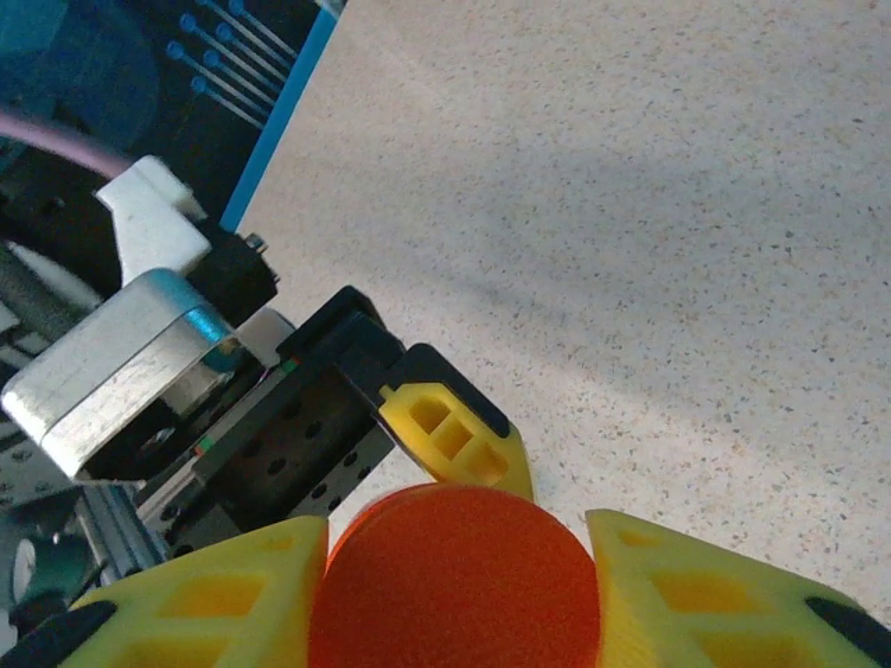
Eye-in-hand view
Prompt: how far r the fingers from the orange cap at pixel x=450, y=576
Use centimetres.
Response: about 1.0 cm

